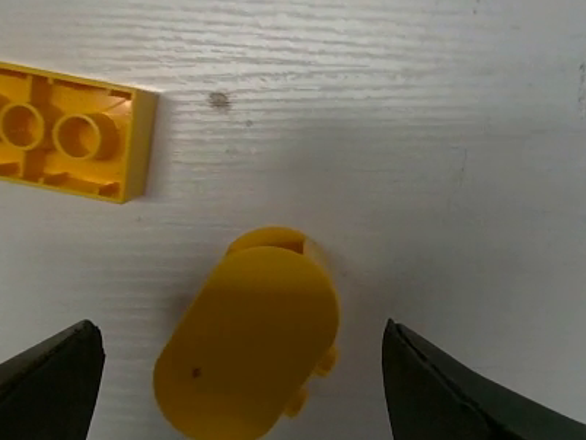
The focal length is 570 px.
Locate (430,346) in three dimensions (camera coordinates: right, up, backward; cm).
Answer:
(3.1, -2.8, -12.8)

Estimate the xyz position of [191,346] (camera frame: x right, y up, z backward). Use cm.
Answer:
(-2.8, -3.5, -15.5)

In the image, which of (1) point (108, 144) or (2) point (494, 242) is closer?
(1) point (108, 144)

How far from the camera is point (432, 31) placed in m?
0.171

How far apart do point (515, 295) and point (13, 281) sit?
6.45 inches

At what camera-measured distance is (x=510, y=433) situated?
0.258 ft

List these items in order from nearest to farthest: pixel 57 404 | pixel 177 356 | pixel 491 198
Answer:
pixel 57 404
pixel 177 356
pixel 491 198

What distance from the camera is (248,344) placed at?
0.154 metres

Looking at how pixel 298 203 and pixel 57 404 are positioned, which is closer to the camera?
pixel 57 404

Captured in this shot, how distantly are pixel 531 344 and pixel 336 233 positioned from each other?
73 millimetres

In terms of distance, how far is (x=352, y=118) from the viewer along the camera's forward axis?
0.175m

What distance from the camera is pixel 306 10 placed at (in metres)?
0.171

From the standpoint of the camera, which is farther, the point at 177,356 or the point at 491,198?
the point at 491,198

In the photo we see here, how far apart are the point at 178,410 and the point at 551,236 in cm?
12.4

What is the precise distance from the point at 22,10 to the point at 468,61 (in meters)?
0.132

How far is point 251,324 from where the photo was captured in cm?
15.3

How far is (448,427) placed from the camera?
0.095 metres

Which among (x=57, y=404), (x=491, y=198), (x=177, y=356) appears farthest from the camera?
(x=491, y=198)

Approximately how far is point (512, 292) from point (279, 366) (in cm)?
8.0

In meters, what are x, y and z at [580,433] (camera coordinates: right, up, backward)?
(0.041, -0.031, -0.080)

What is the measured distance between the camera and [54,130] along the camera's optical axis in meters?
0.155

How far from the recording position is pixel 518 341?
0.605 feet

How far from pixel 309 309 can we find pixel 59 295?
0.089 meters
